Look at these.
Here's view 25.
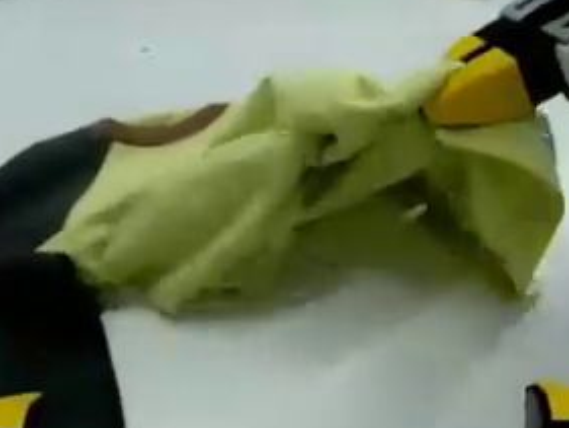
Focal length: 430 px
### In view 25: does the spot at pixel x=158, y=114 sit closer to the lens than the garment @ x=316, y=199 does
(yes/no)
No

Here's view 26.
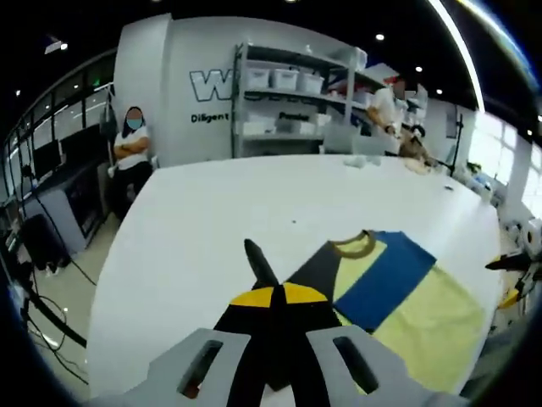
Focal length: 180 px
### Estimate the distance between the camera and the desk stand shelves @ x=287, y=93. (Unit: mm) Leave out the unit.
1794

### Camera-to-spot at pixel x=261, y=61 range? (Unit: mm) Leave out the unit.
2007

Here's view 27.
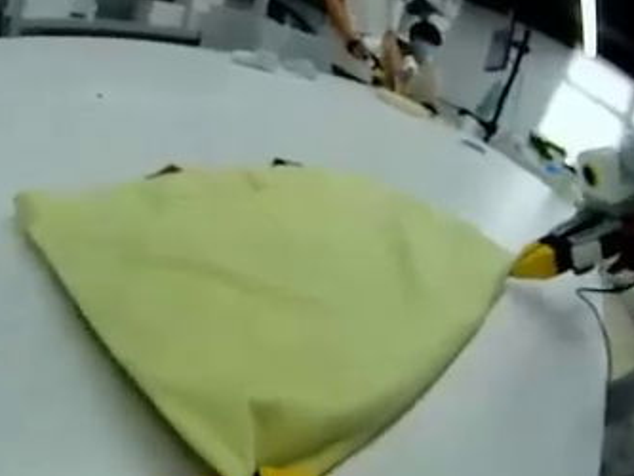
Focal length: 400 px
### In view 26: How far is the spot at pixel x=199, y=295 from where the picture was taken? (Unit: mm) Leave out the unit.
249

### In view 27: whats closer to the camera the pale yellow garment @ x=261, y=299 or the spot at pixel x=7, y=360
spot at pixel x=7, y=360

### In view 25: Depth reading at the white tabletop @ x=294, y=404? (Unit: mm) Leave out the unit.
185

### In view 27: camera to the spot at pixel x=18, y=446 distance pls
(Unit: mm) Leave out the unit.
90

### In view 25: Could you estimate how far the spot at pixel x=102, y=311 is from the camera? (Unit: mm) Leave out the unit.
210

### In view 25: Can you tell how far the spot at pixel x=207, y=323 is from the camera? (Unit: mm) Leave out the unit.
214

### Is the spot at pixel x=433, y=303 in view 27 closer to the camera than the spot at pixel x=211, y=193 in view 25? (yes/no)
No

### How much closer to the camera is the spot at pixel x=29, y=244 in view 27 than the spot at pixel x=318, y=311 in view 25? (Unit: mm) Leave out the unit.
59

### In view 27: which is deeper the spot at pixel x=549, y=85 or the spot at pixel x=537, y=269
spot at pixel x=549, y=85

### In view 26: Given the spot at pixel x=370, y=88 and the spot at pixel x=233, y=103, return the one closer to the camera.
spot at pixel x=233, y=103

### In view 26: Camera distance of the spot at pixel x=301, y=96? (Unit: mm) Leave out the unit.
2008

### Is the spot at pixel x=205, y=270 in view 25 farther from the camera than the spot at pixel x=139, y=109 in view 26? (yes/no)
No

